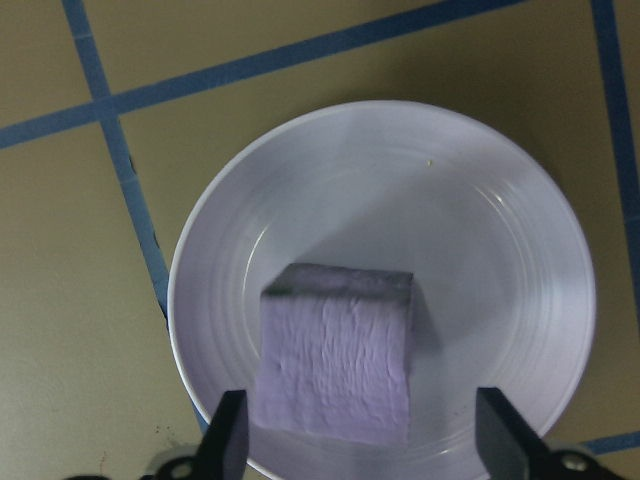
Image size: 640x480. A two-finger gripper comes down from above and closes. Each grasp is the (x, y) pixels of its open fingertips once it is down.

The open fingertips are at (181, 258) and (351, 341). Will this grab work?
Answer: No

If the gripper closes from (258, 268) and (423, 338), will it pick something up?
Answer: Yes

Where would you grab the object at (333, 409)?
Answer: [[242, 333], [427, 350]]

